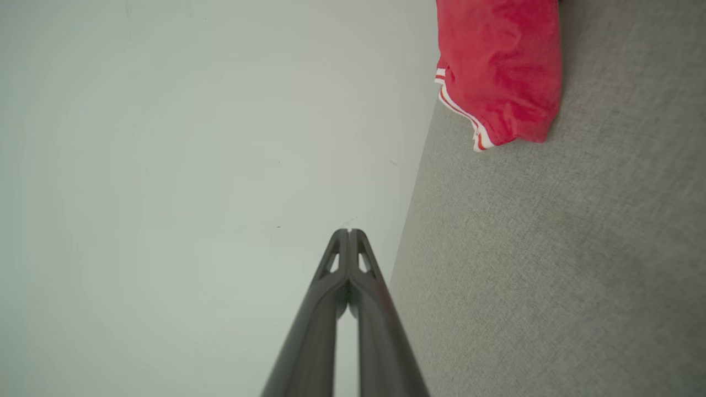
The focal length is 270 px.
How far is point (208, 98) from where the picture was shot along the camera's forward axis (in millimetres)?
516

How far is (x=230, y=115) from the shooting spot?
53.2cm

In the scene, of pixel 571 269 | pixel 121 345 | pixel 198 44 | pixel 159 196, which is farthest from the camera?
pixel 121 345

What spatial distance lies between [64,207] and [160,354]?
20.00 inches

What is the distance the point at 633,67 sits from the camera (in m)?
0.115

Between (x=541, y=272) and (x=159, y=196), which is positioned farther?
(x=159, y=196)

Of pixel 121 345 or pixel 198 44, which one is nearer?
pixel 198 44

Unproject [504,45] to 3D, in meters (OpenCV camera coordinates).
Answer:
(0.084, -0.096, 0.147)

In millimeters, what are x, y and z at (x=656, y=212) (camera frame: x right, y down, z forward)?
(121, -2, 103)

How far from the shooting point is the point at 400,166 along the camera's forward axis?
0.588m

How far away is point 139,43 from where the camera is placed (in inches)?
18.34

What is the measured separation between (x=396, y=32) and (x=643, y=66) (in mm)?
454

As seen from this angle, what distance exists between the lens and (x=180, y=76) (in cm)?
49.6

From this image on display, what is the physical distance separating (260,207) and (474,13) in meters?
0.555

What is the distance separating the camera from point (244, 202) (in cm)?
61.5

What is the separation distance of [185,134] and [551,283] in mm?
633

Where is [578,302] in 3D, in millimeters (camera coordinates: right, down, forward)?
(112, 42, 131)

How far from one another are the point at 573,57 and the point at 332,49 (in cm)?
43.6

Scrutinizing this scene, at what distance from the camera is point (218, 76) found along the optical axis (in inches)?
19.72

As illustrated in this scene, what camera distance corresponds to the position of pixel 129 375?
804 millimetres

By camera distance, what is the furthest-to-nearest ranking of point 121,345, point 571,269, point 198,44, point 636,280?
point 121,345 → point 198,44 → point 571,269 → point 636,280

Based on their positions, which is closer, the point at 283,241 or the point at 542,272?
the point at 542,272

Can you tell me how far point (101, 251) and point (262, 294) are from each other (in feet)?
1.326
